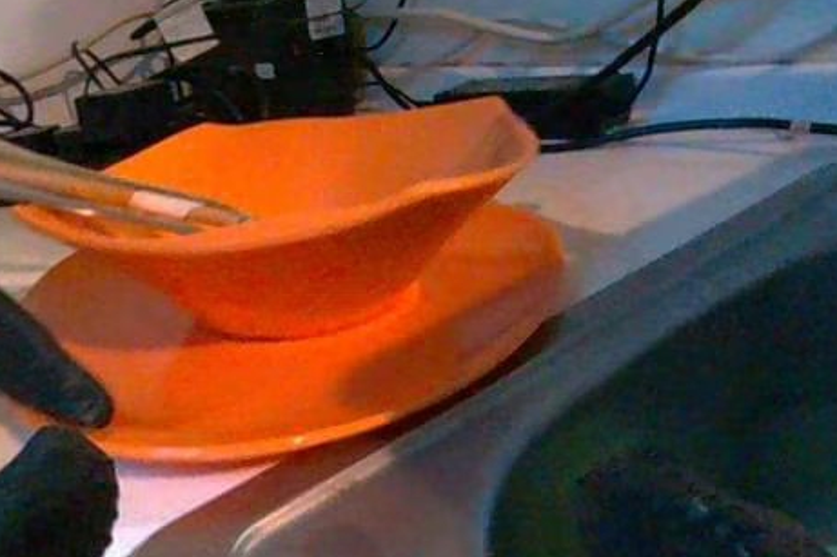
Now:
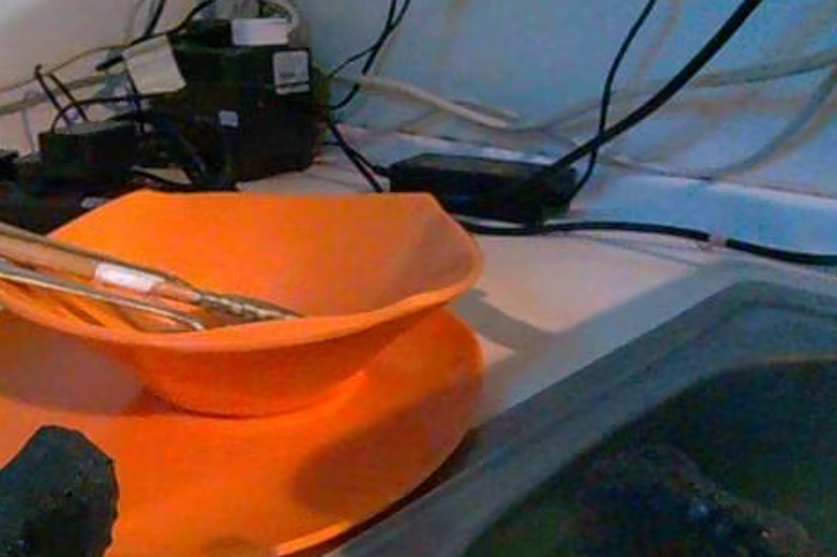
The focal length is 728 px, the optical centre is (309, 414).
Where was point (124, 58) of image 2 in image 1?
[156, 23]
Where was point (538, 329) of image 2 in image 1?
[600, 231]
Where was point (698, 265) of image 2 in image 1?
[778, 156]
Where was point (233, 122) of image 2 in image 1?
[269, 74]
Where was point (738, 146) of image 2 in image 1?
[820, 17]
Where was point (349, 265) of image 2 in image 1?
[390, 179]
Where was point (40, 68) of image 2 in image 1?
[77, 44]
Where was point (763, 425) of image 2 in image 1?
out of view
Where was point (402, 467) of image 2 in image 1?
[455, 362]
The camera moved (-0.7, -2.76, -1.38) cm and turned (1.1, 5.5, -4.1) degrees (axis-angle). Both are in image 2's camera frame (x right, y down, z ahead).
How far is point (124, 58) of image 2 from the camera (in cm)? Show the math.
In image 1: (156, 23)
Lens distortion: small
With the camera's turn undone = (156, 23) rotated by (-1.1, -5.5, 4.1) degrees = (112, 19)
Shift in y = 19 − 58 = -39 px
Pixels from centre = 19 − 414 = -395 px
Depth = (focal length × move down − pixels from centre × move ahead) ÷ shift = (728 × (-2.76) − (-395) × (-1.38)) ÷ (-39) = (-2009.28 − 545.1) ÷ (-39) = -2554.38 ÷ (-39) = 65.5 cm
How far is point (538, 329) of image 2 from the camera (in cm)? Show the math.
In image 1: (600, 231)
Lens distortion: small
With the camera's turn undone = (600, 231) rotated by (-1.1, -5.5, 4.1) degrees = (532, 270)
Shift in y = 270 − 329 = -59 px
Pixels from centre = 270 − 414 = -144 px
Depth = (focal length × move down − pixels from centre × move ahead) ÷ shift = (728 × (-2.76) − (-144) × (-1.38)) ÷ (-59) = (-2009.28 − 198.72) ÷ (-59) = -2208 ÷ (-59) = 37.4 cm
